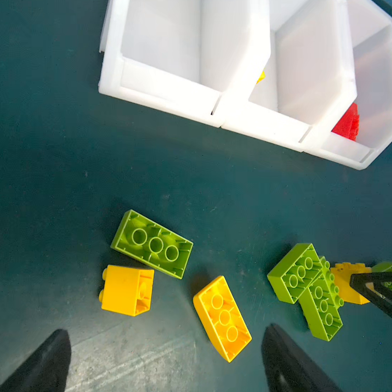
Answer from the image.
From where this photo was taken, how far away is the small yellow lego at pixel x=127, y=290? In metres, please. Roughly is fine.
0.18 metres

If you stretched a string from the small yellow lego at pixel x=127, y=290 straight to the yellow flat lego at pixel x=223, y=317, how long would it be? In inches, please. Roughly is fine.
4 inches

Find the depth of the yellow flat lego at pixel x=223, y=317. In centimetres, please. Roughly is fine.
22 centimetres

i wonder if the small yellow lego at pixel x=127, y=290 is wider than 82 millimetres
No

